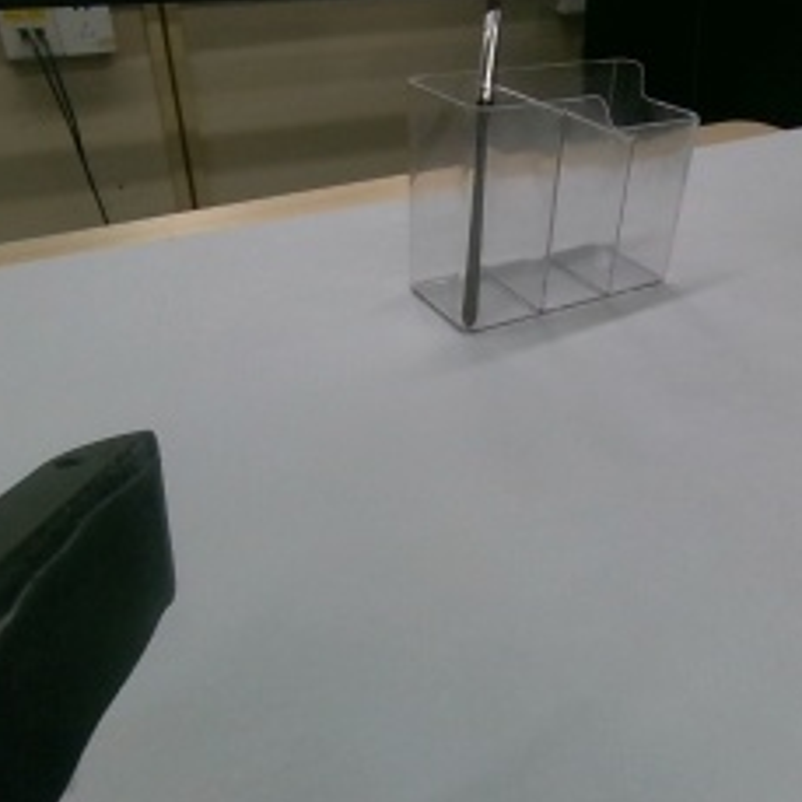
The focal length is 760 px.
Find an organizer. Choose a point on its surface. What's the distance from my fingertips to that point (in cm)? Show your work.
Where the fingertips would meet: pixel (510, 460), depth ≈ 11.4 cm
Organizer: pixel (583, 159), depth ≈ 32.8 cm
Ahead = object depth - fingertip depth = 32.8 - 11.4 = 21.4 cm
Right of the fingertips ≈ 4.9 cm
Down from the fingertips ≈ -11.6 cm
Distance = √(ahead² + right² + down²) = √(21.4² + 4.9² + (-11.6)²) = 24.8 cm
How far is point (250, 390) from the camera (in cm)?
30.9
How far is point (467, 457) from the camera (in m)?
0.28
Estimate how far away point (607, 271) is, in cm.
37.2
